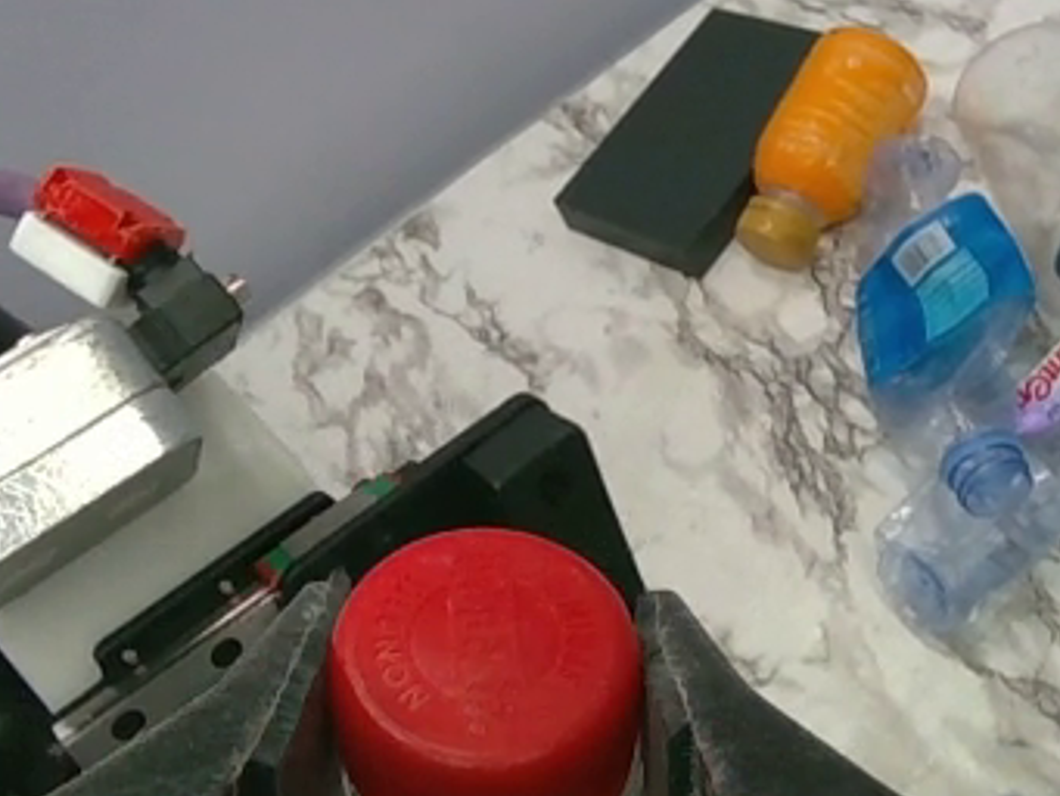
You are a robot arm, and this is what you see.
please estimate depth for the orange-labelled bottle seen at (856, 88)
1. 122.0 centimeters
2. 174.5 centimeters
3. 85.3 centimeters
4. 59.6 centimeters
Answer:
4
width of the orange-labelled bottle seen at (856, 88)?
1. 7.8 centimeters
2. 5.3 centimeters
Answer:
2
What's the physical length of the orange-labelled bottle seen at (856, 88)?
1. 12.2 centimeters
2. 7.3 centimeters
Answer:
1
